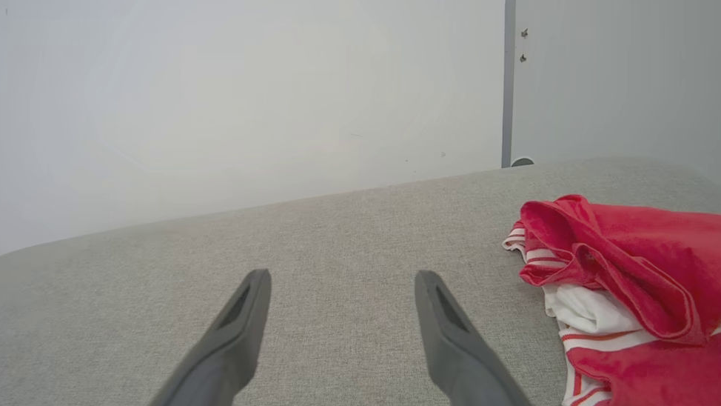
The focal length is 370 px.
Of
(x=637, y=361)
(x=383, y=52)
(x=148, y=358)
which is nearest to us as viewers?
(x=637, y=361)

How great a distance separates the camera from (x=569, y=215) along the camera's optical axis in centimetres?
26.5

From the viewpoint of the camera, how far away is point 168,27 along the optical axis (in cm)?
59.1

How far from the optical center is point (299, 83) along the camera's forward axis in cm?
62.8

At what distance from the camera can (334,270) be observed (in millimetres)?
340

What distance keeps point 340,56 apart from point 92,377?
1.773 feet

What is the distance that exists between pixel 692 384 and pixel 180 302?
1.254 ft

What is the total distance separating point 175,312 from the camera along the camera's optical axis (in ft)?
1.076

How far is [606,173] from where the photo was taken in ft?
1.419

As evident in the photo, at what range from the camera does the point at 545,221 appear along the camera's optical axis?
291 millimetres

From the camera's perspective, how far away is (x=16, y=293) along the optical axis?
16.87 inches

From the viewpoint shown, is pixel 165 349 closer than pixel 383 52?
Yes

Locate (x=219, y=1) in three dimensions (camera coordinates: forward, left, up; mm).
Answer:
(573, 224, 321)

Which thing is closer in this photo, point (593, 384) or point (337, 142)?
point (593, 384)

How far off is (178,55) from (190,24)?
0.184 feet

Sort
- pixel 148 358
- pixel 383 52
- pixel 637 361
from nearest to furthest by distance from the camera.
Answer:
pixel 637 361
pixel 148 358
pixel 383 52

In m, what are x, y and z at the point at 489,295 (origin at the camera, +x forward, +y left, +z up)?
(0.286, -0.100, -0.072)

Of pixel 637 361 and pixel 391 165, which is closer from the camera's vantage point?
pixel 637 361

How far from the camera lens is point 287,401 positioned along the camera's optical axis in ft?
0.788

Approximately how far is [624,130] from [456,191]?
433 mm

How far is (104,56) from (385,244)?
2.005ft

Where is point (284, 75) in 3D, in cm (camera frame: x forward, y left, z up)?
(62.3, 12.9, 21.8)

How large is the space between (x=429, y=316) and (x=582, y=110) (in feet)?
2.284
